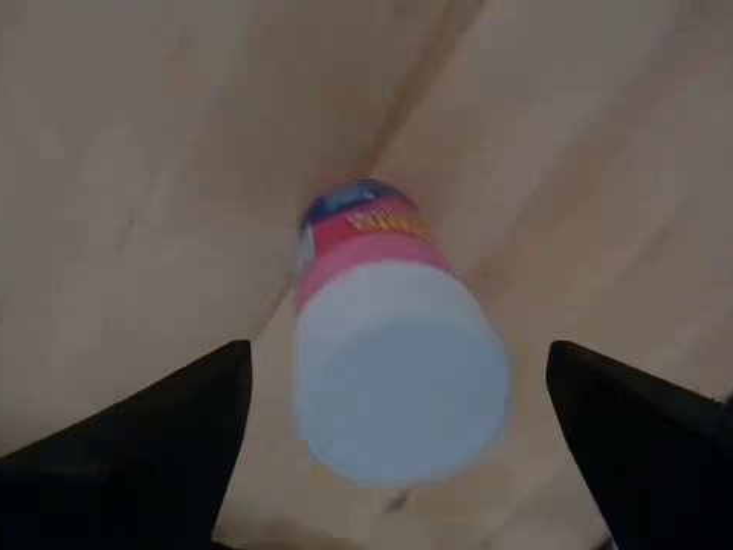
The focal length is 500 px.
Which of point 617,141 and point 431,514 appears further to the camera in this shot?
point 431,514

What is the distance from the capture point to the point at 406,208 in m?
0.138

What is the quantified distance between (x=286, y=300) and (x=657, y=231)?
0.432 feet

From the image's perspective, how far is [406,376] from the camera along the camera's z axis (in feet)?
0.286

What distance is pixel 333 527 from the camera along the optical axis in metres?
0.222

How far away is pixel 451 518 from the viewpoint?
0.231m

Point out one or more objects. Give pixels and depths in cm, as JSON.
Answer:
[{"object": "pink medicine bottle", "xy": [394, 367], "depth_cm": 8.6}]

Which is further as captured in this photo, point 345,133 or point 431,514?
point 431,514

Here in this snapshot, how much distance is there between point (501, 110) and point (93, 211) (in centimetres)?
12.5

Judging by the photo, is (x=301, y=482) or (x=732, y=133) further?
(x=301, y=482)

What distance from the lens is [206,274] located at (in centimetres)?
15.9

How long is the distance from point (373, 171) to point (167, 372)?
101 mm

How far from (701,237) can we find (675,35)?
7.2 centimetres

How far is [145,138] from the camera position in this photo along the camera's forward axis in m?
0.138

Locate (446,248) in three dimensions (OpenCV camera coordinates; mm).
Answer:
(27, -9, 166)

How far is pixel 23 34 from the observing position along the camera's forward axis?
0.403ft

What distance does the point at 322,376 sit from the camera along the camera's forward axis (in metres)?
0.085

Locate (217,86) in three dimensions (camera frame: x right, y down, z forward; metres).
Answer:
(-0.041, -0.051, 0.134)
